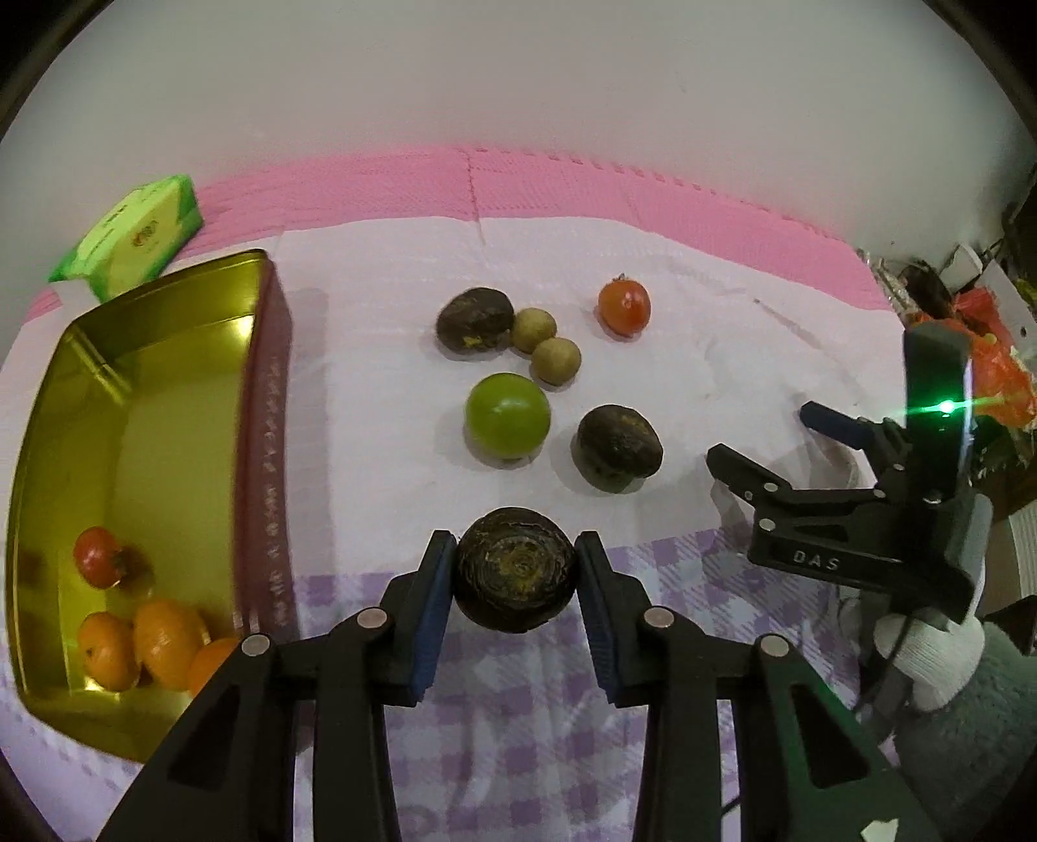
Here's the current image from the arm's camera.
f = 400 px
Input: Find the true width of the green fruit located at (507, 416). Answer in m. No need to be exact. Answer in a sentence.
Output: The real-world width of the green fruit located at (507, 416) is close to 0.04 metres.
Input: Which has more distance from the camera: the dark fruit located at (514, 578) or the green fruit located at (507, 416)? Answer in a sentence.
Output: Between the green fruit located at (507, 416) and the dark fruit located at (514, 578), the object deeper in the scene is the green fruit.
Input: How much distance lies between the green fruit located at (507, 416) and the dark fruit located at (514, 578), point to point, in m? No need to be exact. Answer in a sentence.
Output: The green fruit located at (507, 416) and the dark fruit located at (514, 578) sit about 0.07 metres from each other.
